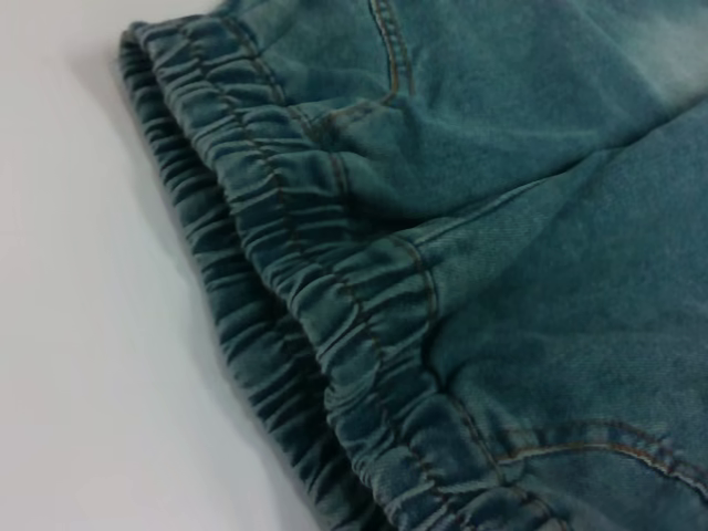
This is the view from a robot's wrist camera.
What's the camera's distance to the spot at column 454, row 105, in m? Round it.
about 0.26m

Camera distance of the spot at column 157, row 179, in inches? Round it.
about 8in

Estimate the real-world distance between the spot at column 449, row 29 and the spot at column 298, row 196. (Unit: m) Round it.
about 0.12m

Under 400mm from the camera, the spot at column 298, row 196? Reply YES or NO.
YES

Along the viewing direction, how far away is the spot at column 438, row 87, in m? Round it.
about 0.26m

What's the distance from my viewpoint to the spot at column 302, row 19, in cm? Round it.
about 25cm

